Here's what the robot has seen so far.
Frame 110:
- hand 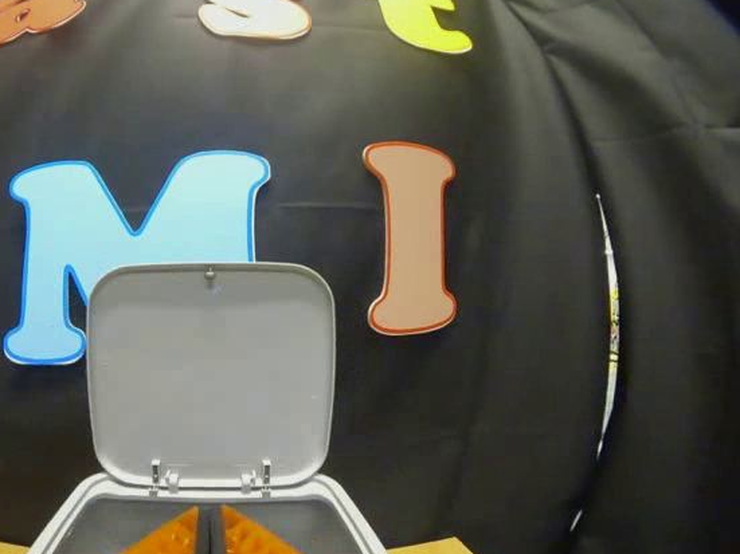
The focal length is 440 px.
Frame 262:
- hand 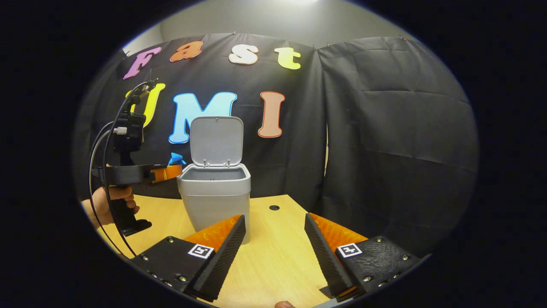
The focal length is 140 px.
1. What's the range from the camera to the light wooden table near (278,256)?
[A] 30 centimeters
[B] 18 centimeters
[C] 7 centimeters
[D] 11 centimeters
A
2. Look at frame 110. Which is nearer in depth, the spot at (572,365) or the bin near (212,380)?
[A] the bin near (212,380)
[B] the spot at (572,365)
A
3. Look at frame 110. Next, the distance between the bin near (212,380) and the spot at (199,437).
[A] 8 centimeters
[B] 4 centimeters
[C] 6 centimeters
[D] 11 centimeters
C
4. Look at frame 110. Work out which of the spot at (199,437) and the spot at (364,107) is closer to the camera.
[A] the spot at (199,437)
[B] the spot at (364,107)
A
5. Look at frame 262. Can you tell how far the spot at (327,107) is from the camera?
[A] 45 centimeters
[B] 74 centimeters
B
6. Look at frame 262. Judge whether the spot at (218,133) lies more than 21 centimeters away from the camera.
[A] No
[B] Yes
B
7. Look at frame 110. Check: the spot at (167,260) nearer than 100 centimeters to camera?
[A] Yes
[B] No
A
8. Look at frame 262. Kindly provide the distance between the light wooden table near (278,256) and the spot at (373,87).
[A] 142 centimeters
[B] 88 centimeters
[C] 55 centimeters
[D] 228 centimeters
B
